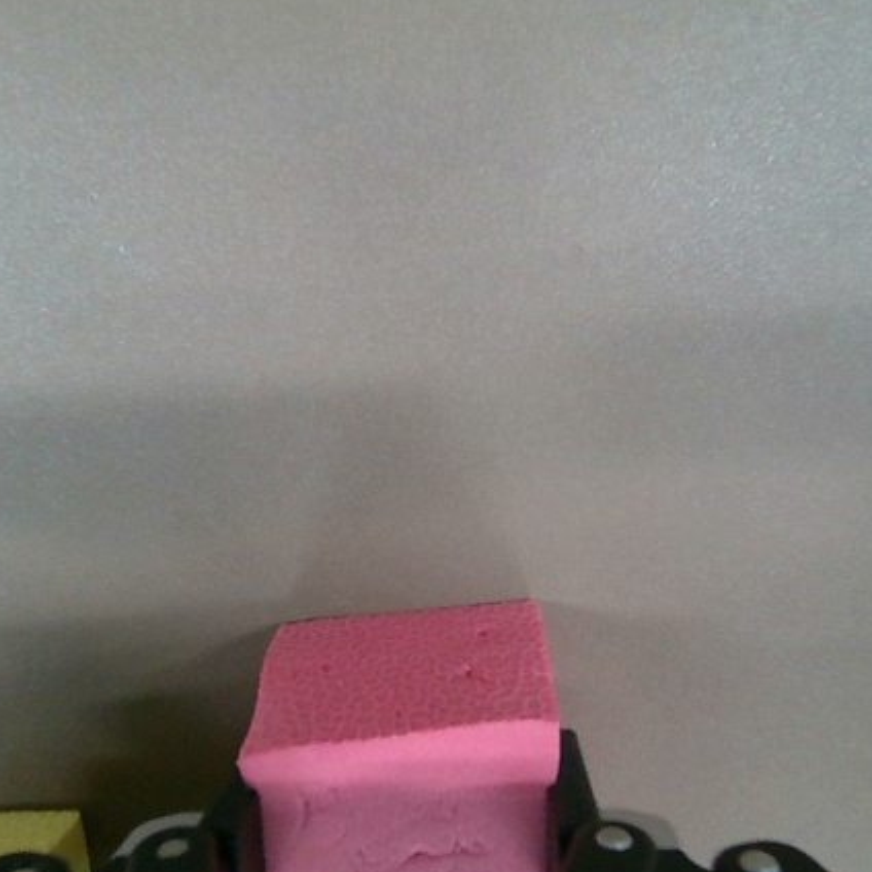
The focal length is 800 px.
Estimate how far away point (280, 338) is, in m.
0.172
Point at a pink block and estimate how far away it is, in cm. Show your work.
Pixel: (400, 753)
Opposite edges: (251, 784), (550, 784)
Size in the image = 550 - 251 = 299 px
Actual size ≈ 5.0 cm
Depth = focal length * actual size / size in the image = 800 * 5.0 / 299 = 13.4 cm
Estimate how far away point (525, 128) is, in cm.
16.3
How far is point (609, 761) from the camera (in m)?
0.193
